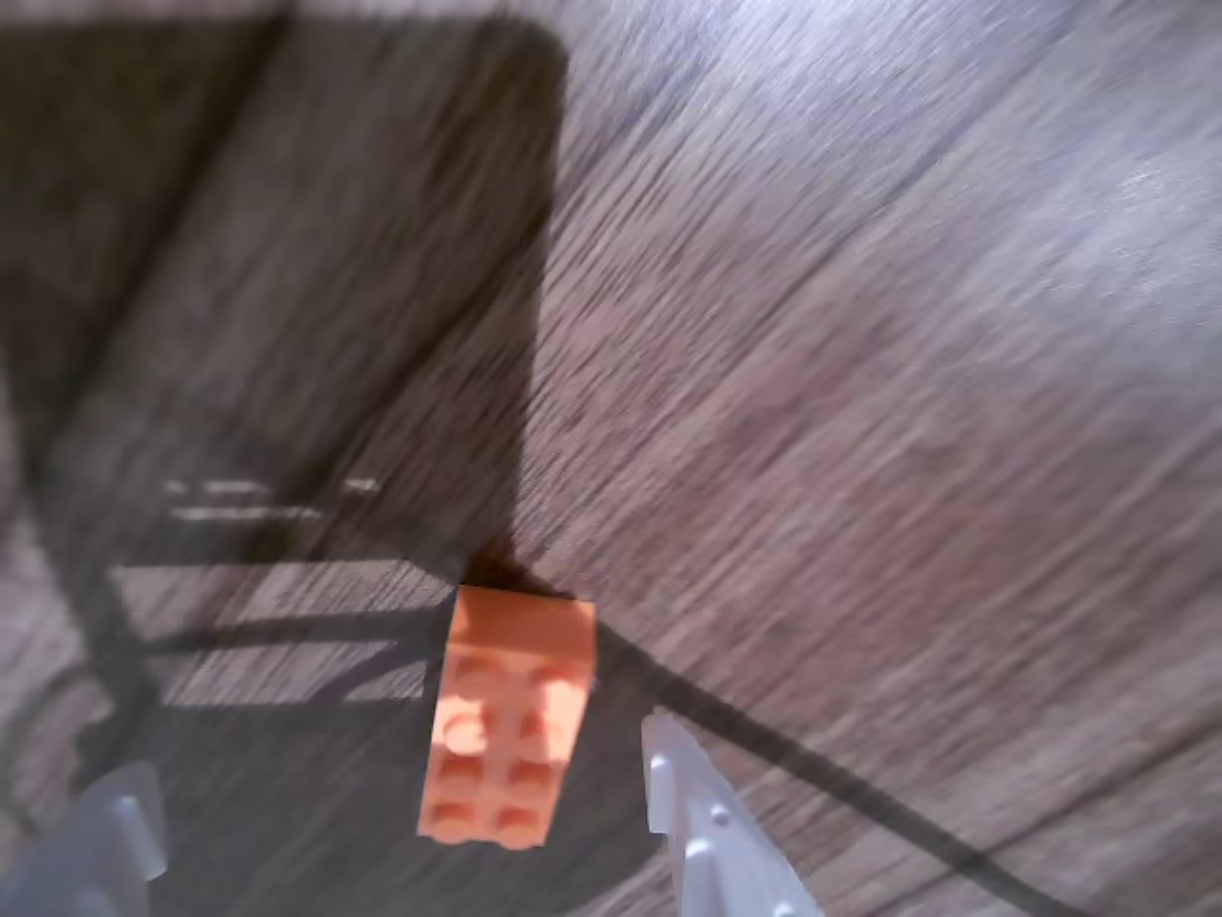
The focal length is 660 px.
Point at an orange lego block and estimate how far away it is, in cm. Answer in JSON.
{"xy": [520, 650], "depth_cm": 8.0}
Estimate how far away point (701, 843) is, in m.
0.08
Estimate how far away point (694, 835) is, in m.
0.08
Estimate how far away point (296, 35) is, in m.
0.06
